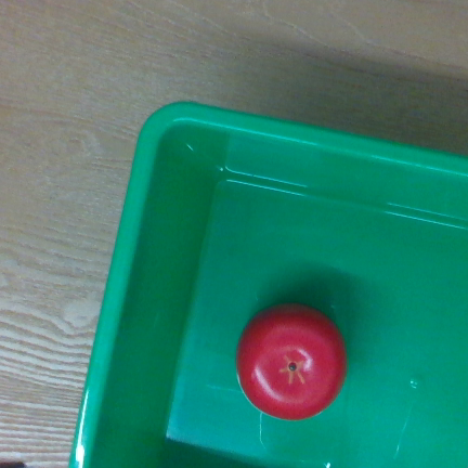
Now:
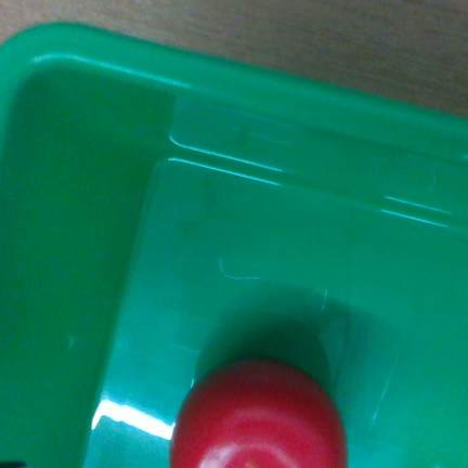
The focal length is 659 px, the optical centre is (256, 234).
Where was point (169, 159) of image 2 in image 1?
[226, 180]
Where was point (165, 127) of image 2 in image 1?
[226, 158]
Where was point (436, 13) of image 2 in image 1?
[392, 81]
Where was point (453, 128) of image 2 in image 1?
[382, 145]
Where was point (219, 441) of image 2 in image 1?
[267, 345]
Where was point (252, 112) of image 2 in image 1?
[281, 142]
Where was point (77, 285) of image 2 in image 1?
[176, 256]
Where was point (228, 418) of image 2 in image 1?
[271, 332]
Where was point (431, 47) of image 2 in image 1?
[391, 102]
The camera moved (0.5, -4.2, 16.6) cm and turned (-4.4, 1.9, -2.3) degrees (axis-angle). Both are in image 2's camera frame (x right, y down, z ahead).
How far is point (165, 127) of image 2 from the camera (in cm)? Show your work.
Same point in image 1: (226, 158)
Lens distortion: small
With the camera's turn undone = (226, 158) rotated by (4.4, -1.9, 2.3) degrees = (208, 104)
Shift in x = 208 - 165 = 43 px
Pixels from centre = 208 - 256 = -48 px
Depth = (focal length · move right - pixels from centre · move ahead) / shift = (659 · 0.5 - (-48) · 16.6) / 43 = (329.5 - (-796.8)) / 43 = 1126.3 / 43 = 26.2 cm
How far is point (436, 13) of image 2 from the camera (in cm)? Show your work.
Same point in image 1: (392, 81)
Lens distortion: small
With the camera's turn undone = (392, 81) rotated by (4.4, -1.9, 2.3) degrees = (379, 33)
Shift in x = 379 - 436 = -57 px
Pixels from centre = 379 - 256 = 123 px
Depth = (focal length · move right - pixels from centre · move ahead) / shift = (659 · 0.5 - 123 · 16.6) / (-57) = (329.5 - 2041.8) / (-57) = -1712.3 / (-57) = 30.0 cm
